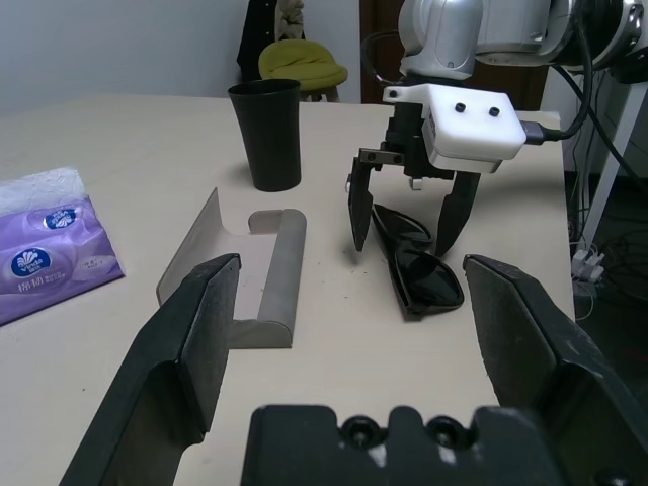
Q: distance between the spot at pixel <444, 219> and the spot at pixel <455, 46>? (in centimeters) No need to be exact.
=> 12
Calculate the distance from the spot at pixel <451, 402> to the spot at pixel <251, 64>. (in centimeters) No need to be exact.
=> 232
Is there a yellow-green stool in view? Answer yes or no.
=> Yes
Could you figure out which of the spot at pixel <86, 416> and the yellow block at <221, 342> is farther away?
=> Can't see any yellow block
